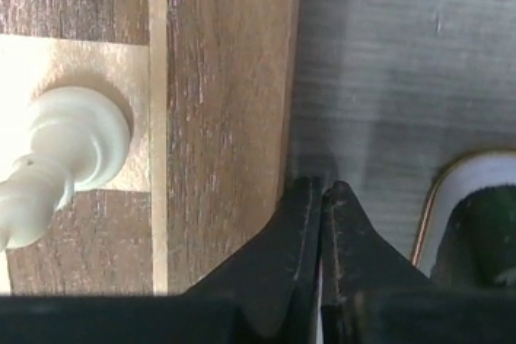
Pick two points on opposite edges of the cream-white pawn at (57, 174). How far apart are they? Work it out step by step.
True size ≈ 3.1 cm
Opposite edges: (22, 245), (98, 92)
Size in the image = √((98 - 22)² + (245 - 92)²) = 171 px
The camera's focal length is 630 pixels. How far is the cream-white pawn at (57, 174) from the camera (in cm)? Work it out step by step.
Depth = focal length · true size / size in the image = 630 · 3.1 / 171 = 11.4 cm
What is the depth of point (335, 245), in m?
0.100
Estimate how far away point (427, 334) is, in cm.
3.3
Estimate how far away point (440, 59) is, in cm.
14.1
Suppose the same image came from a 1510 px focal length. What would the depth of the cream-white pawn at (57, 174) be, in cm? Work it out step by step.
Depth = focal length · true size / size in the image = 1510 · 3.1 / 171 = 27.4 cm
